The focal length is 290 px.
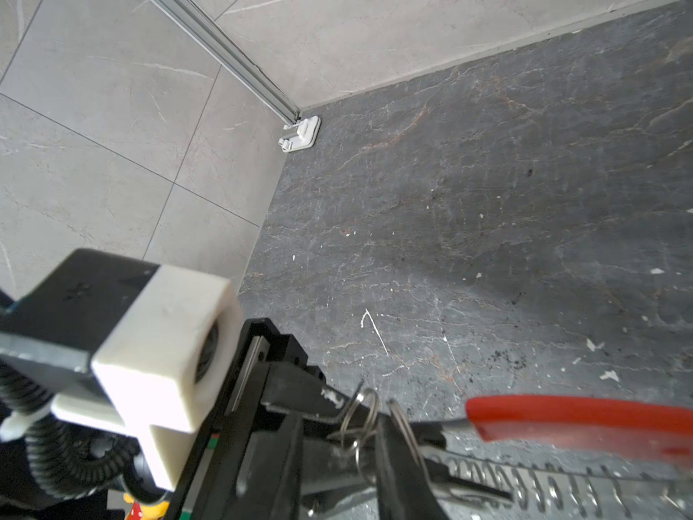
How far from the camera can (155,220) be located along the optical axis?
0.574 meters

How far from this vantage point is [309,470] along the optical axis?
108 mm

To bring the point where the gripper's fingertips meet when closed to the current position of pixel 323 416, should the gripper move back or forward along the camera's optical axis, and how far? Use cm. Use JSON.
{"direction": "forward", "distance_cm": 2.5}

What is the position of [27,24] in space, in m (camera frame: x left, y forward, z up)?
(0.479, 0.428, 0.331)

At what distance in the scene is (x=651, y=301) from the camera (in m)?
0.246

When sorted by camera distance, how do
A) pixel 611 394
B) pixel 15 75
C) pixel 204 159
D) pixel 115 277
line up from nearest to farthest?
pixel 115 277 → pixel 611 394 → pixel 15 75 → pixel 204 159

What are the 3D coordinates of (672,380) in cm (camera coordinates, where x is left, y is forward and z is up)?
(-24.8, 22.7, -8.5)

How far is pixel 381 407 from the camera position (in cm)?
36.1

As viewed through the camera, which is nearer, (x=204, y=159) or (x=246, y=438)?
(x=246, y=438)

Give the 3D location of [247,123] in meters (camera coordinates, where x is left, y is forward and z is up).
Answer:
(0.235, 0.681, 0.299)

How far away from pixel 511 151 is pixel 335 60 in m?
0.368

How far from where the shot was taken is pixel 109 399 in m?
0.074

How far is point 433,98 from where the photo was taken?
0.454 meters

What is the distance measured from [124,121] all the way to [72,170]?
11.8cm

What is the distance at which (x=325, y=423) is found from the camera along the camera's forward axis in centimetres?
12.3

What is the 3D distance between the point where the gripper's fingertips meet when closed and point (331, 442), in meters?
0.028

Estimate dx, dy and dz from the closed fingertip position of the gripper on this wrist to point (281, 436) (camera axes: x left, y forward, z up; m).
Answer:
(0.017, -0.013, 0.004)

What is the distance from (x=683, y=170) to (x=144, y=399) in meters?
0.401

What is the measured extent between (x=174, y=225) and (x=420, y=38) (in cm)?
55.5

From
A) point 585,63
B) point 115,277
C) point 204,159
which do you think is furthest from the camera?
point 204,159

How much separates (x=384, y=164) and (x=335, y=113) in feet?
0.689

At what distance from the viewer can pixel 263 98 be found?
0.681 meters

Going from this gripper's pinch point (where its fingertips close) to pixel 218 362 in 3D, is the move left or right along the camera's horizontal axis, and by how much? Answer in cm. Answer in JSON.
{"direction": "left", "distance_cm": 3.6}

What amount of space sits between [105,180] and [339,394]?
23.92 inches

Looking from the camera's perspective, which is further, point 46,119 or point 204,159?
point 204,159

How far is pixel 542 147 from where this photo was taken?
1.100ft

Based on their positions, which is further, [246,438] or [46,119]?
[46,119]
